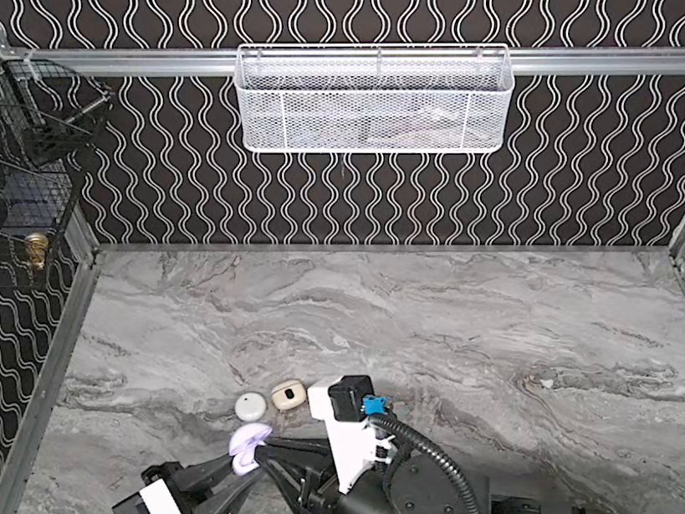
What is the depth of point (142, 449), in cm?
96.6
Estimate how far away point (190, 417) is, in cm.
99.8
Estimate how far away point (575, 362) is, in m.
1.068
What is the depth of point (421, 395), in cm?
102.2
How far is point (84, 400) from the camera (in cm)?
102.0
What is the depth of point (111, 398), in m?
1.019
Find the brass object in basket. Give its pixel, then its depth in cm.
(36, 242), 83.1 cm
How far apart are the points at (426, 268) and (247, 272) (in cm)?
34.5
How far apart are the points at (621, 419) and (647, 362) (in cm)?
13.6
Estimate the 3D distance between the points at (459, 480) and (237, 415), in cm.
65.4
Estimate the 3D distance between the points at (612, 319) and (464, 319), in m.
0.270
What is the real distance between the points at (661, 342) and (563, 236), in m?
0.288
